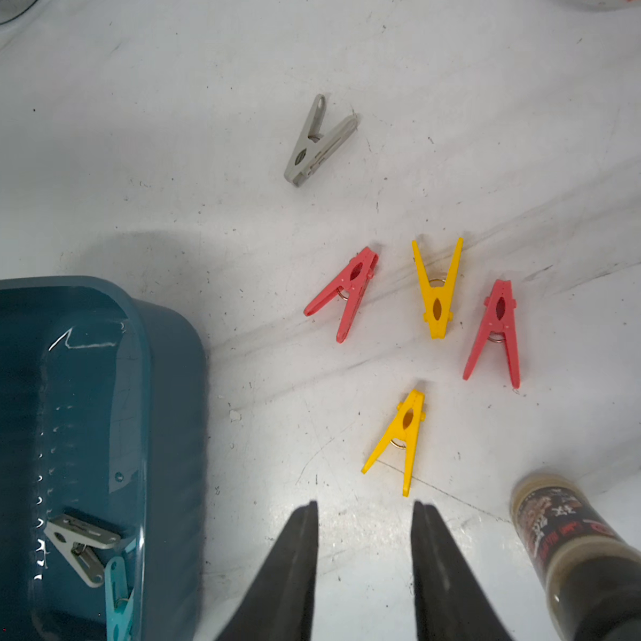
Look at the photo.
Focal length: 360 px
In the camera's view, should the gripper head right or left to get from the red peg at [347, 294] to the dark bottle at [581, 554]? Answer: right
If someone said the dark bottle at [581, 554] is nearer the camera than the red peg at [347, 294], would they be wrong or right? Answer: right
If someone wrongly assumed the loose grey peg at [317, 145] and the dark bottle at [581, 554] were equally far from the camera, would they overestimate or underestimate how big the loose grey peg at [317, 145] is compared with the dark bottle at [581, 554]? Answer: underestimate
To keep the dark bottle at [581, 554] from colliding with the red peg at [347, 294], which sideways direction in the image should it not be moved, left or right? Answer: left
